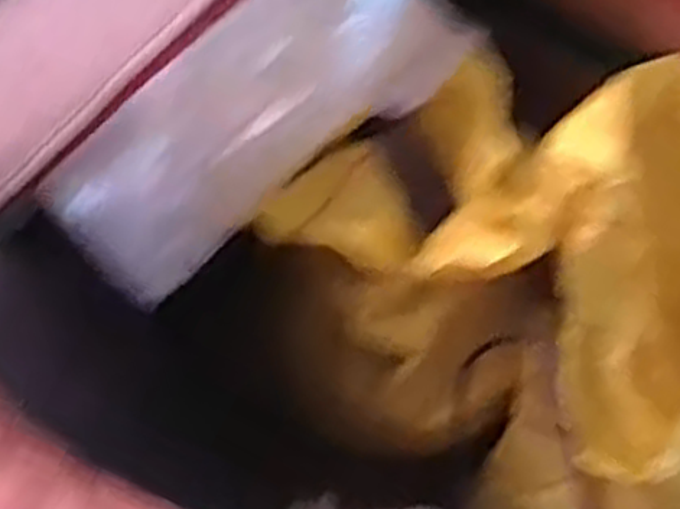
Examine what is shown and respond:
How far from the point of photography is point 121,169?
571mm

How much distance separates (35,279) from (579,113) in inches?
14.83

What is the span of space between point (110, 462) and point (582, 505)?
1.183 feet

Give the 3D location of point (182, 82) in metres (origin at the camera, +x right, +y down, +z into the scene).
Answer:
(-0.083, -0.091, 0.574)

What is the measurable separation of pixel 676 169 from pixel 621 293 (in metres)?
0.117

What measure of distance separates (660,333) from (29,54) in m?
0.465

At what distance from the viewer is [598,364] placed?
0.703 meters

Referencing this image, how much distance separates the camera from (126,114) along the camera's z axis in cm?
55.8

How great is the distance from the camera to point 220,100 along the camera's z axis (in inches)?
23.35

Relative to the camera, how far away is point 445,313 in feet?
2.359

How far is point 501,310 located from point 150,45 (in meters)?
0.318

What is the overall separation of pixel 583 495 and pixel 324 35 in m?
0.388

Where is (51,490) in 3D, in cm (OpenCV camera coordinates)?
(-9.0, 7.4, 34.8)

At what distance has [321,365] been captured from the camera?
0.798 meters

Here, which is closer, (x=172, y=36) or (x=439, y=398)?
(x=172, y=36)

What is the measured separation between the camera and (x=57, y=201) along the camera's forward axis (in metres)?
0.556

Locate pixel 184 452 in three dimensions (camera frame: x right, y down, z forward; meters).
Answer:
(-0.124, 0.156, 0.879)

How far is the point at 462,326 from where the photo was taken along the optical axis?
732 millimetres

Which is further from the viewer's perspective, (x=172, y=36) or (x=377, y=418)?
(x=377, y=418)

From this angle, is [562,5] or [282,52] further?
[562,5]

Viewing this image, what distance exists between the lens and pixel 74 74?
0.543 meters
